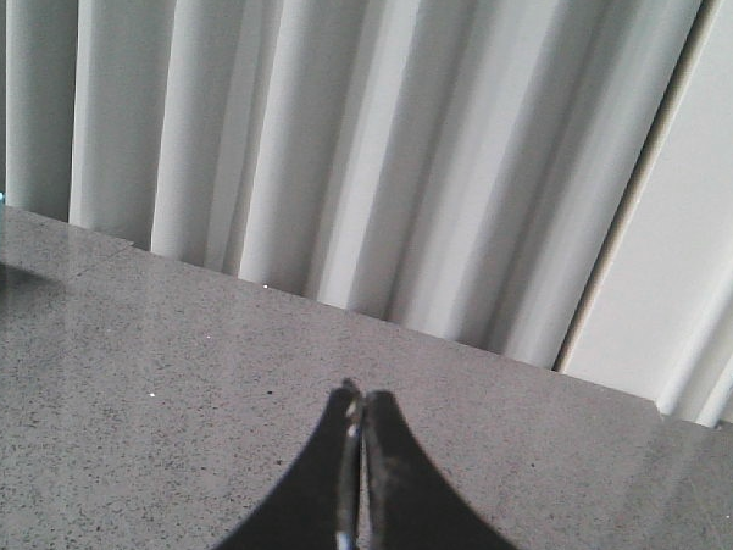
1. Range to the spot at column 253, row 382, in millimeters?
Close to 571 millimeters.
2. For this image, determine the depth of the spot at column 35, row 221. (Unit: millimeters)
The depth is 775 millimeters.
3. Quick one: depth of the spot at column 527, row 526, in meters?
The depth is 0.481 meters.
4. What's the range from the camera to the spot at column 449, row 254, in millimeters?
It's about 718 millimeters away.
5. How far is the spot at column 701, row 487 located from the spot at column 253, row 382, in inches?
I get 17.4 inches.
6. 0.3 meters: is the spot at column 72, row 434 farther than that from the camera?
yep
